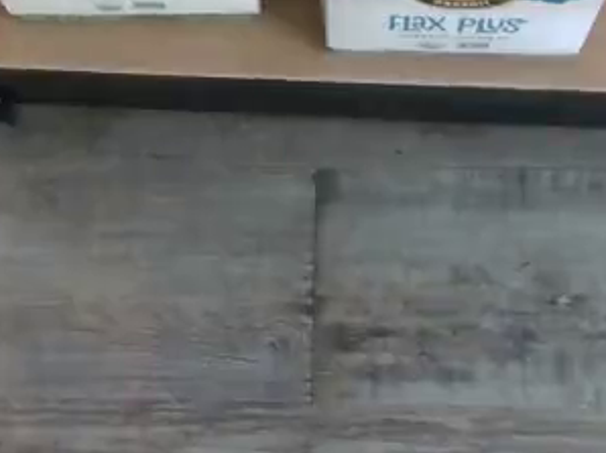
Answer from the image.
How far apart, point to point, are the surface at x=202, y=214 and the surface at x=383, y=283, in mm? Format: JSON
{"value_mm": 108}
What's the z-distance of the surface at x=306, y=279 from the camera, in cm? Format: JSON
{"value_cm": 67.6}
